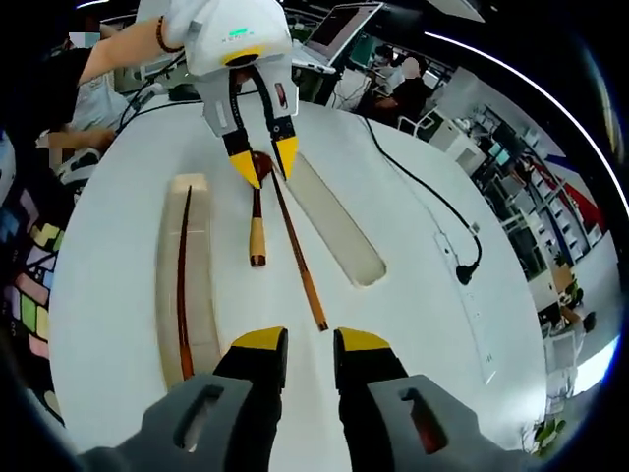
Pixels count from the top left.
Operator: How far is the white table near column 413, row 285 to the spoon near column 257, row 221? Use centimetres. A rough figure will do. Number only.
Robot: 21
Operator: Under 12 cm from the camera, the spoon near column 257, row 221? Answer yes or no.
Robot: no
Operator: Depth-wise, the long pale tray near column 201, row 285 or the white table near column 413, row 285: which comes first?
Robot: long pale tray
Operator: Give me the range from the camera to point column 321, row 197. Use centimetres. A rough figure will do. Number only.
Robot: 28
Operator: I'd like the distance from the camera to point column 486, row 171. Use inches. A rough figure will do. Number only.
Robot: 102
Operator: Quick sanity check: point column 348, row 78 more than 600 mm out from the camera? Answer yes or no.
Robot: yes
